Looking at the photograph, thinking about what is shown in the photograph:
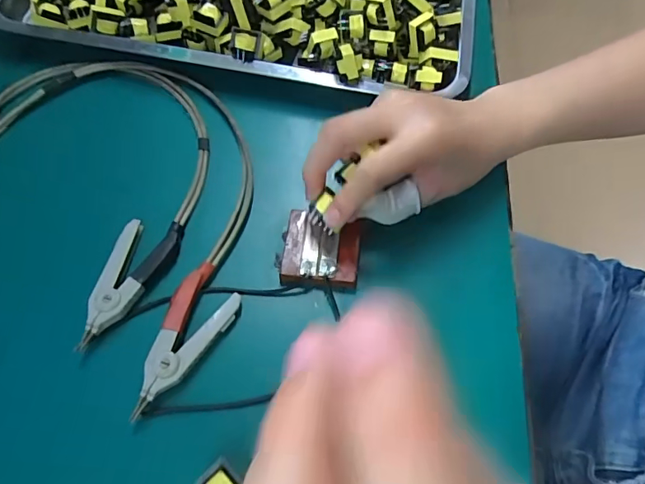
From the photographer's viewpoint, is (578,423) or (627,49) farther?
(578,423)

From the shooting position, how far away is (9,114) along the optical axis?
14.20 inches

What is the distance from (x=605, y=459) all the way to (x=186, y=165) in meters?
0.386

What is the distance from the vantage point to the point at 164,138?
0.380 m

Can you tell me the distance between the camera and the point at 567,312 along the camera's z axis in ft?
1.416

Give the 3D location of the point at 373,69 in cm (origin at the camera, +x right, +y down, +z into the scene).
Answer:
(4.0, -13.4, 37.3)

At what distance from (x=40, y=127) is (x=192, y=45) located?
130mm

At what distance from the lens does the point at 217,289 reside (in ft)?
1.008

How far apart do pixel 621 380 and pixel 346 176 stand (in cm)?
27.7

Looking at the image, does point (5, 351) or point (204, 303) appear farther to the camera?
point (5, 351)

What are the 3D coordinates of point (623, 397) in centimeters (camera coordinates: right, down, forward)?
(23.1, 11.9, 36.8)

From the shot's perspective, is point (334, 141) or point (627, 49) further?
point (627, 49)

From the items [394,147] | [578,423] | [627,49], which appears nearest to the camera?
[394,147]

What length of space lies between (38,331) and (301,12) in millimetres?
320

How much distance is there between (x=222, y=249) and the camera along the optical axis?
1.040 ft

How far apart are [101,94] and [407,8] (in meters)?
0.241

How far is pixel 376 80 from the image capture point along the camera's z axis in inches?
14.65

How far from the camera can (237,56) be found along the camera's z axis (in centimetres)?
36.9

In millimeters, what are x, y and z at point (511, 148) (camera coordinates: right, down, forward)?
(128, -64, 325)

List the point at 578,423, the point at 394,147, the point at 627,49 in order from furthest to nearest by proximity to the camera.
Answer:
the point at 578,423 → the point at 627,49 → the point at 394,147

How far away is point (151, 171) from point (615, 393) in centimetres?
40.3

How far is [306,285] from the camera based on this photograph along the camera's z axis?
309mm

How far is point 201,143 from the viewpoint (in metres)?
0.355
